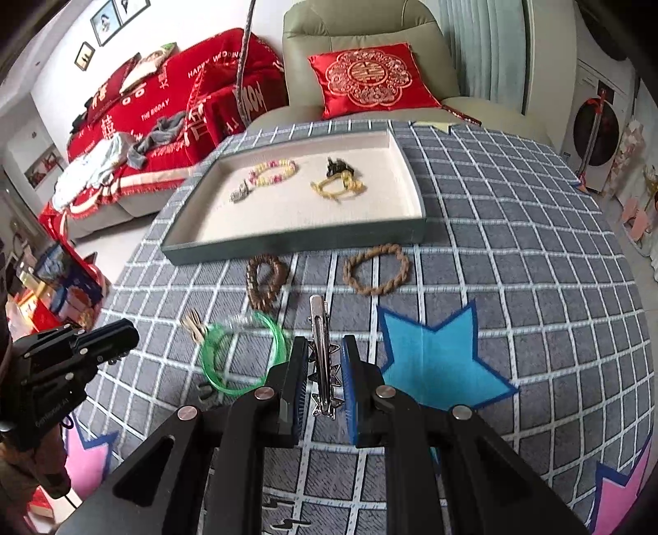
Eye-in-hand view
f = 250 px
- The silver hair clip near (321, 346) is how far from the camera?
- 12 centimeters
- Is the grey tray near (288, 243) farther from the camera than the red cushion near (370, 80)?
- No
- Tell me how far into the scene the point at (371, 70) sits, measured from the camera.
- 66 centimeters
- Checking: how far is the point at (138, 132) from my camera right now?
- 126 centimeters
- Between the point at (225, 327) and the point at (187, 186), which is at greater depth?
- The point at (187, 186)
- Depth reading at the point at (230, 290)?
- 24 centimeters
